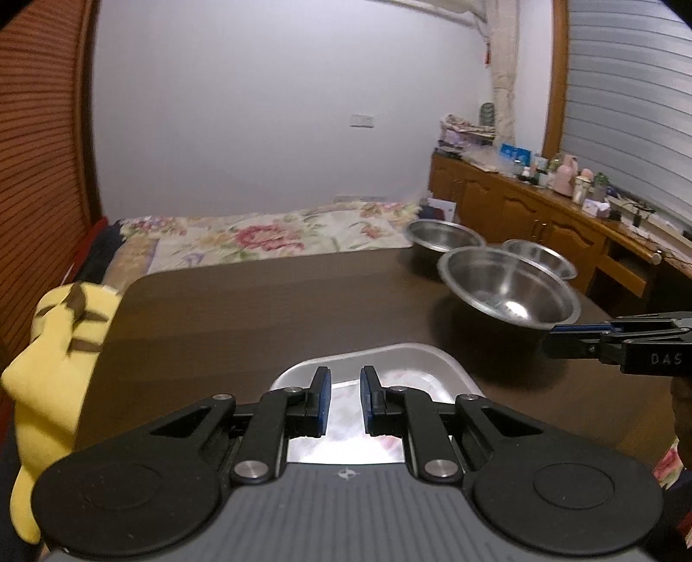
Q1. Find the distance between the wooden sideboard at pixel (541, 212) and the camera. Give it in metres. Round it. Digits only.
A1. 1.39

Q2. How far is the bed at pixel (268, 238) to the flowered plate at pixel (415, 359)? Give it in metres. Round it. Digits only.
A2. 1.03

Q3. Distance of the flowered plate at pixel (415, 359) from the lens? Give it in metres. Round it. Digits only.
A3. 0.27

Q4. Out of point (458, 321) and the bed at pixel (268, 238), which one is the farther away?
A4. bed at pixel (268, 238)

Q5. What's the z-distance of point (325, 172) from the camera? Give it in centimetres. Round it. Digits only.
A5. 213

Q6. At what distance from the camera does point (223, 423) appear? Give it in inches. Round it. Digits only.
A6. 3

